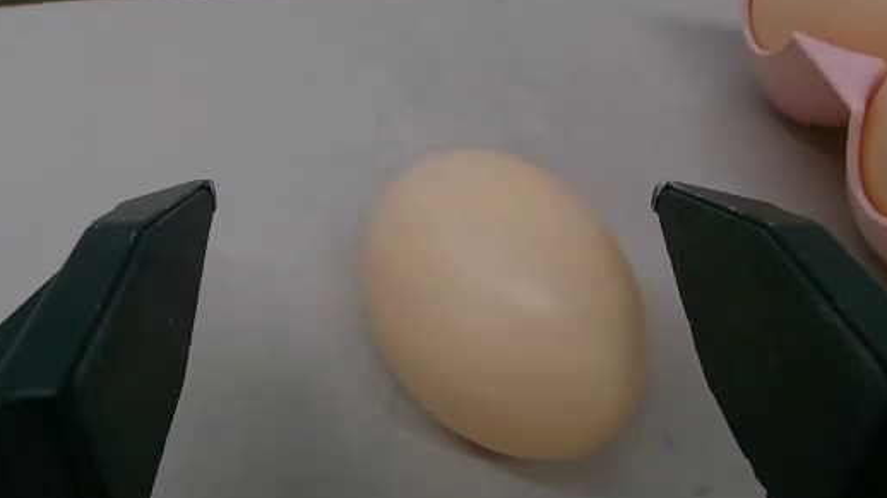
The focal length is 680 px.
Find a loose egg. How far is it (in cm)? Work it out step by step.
Position in the image: (506, 302)
Edges: (411, 167), (598, 448)
Span in the image = √((598 − 411)² + (448 − 167)²) = 338 px
True span ≈ 4.8 cm
Depth = focal length × true span ÷ span in the image = 680 × 4.8 ÷ 338 = 9.7 cm
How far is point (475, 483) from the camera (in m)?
0.102
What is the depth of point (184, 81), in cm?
15.5
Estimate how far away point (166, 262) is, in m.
0.080
